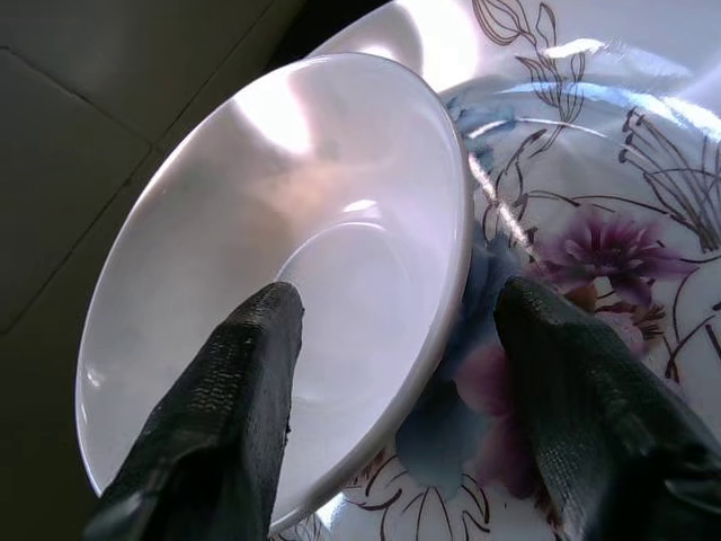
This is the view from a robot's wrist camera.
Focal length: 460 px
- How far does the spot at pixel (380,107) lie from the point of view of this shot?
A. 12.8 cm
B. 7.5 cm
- A.
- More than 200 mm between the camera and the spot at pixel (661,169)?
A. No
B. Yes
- A.
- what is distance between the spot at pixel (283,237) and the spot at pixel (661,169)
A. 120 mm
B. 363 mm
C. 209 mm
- A.
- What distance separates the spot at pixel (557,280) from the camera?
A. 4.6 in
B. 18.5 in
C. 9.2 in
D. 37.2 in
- A.
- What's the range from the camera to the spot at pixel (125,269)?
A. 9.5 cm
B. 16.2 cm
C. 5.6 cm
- B.
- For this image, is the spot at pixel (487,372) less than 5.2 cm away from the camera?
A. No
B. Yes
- A.
